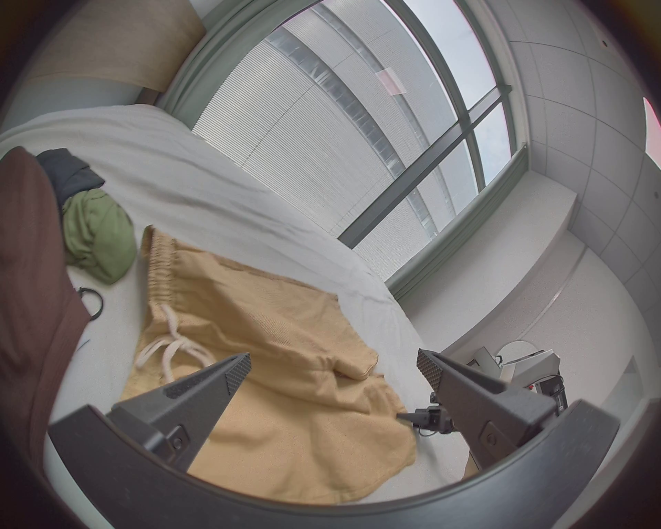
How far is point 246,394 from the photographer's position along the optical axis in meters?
0.161

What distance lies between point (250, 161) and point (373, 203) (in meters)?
1.002

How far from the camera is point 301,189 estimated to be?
1.201 meters

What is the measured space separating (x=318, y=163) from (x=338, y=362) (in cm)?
121.5

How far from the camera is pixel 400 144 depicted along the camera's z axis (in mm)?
1190

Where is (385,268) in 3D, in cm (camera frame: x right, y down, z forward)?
(58.7, 4.1, 184.5)

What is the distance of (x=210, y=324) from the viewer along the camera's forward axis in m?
0.162

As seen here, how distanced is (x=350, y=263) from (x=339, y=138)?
0.846m

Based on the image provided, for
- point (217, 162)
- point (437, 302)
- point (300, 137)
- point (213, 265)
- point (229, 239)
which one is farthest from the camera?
point (437, 302)

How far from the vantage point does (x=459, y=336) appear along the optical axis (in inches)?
59.97

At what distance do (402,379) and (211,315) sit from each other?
54.5cm

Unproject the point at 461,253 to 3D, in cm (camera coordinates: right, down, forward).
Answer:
(155.7, -13.0, 182.3)

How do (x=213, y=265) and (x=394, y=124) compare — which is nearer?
(x=213, y=265)

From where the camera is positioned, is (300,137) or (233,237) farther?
(300,137)

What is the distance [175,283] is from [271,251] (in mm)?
308

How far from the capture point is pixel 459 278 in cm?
174.6

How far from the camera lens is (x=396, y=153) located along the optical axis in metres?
1.230

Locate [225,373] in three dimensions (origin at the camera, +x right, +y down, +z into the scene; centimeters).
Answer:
(-4.5, 4.6, 6.3)

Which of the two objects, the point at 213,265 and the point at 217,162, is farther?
the point at 217,162

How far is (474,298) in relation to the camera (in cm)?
155.8

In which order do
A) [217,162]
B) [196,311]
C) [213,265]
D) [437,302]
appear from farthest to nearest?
[437,302] → [217,162] → [213,265] → [196,311]

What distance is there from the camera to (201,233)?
294mm

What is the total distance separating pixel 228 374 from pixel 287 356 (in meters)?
0.143
